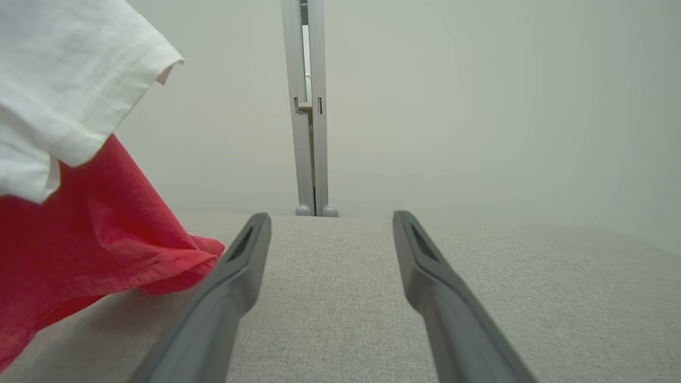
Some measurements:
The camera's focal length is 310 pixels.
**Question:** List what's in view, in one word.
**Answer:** Fabrics, posts, gripper, surface, wall

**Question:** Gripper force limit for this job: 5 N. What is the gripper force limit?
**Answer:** The gripper force limit is 5 N.

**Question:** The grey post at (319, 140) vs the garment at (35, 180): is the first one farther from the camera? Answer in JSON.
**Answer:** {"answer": true}

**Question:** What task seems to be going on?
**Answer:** The robot seems to be handling or sorting pieces of fabric.

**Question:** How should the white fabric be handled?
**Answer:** Pinch it gently by an edge and lift it slowly so it doesn't snag.

